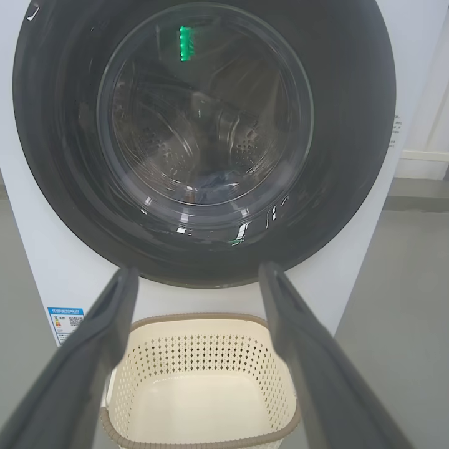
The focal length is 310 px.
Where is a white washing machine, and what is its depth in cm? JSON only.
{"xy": [189, 116], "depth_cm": 43.7}
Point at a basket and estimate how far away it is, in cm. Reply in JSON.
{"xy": [200, 393], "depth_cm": 55.3}
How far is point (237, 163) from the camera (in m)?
0.467
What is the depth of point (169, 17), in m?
0.353
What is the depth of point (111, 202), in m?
0.438
